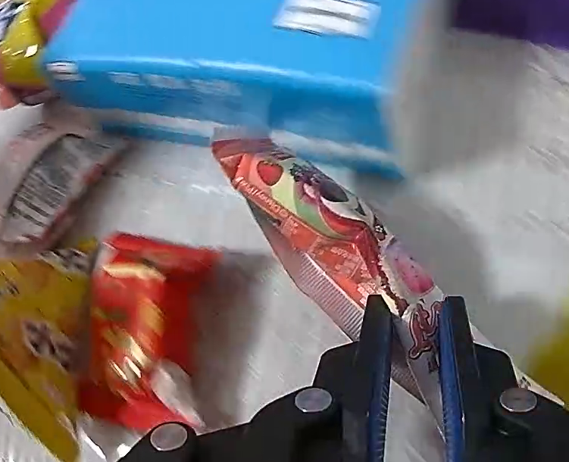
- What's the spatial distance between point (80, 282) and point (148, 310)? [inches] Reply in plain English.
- Somewhere around 1.8 in.
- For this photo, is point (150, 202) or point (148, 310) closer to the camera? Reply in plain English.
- Point (148, 310) is in front.
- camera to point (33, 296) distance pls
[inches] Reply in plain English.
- I'd estimate 5.8 in.
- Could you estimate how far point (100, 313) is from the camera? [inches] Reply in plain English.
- The camera is 5.9 in from point (100, 313).
